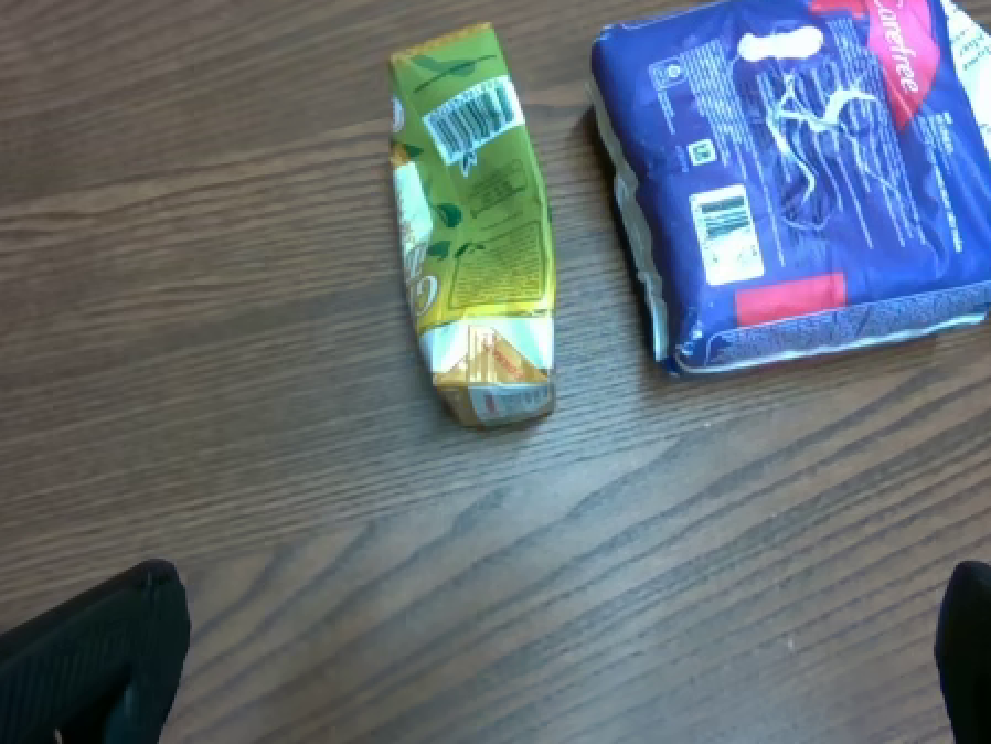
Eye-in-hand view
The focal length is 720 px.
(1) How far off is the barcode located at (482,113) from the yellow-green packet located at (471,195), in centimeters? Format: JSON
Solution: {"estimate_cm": 2.8}
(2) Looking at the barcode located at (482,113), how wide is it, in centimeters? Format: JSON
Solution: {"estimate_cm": 2.0}
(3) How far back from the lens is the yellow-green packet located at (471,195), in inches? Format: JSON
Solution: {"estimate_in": 9.8}
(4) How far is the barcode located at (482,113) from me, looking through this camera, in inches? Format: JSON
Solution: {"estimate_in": 9.6}
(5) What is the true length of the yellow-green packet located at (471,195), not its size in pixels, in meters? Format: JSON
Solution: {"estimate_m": 0.136}
